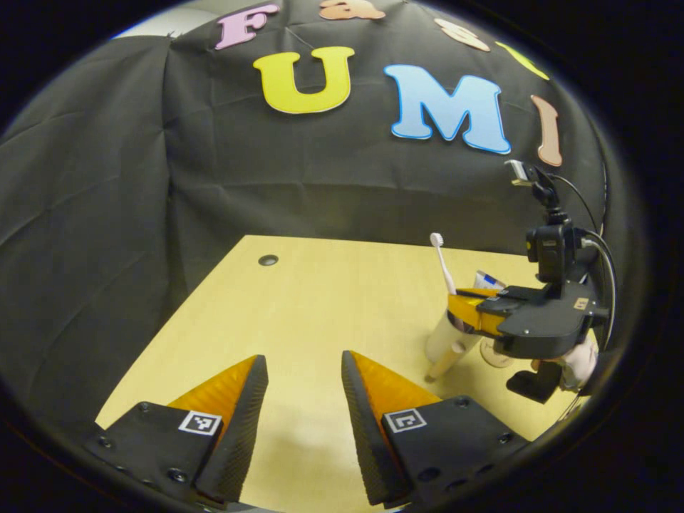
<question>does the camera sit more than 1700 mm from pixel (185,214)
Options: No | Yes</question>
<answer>No</answer>
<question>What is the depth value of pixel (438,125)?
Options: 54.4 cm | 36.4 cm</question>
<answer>54.4 cm</answer>
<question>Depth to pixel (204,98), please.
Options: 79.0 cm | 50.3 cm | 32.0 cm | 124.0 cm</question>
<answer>50.3 cm</answer>
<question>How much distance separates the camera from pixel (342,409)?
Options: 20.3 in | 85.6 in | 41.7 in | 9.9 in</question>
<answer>9.9 in</answer>
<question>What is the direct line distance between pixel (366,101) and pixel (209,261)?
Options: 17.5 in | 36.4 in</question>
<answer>36.4 in</answer>
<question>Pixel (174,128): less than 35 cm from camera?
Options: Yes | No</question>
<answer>No</answer>
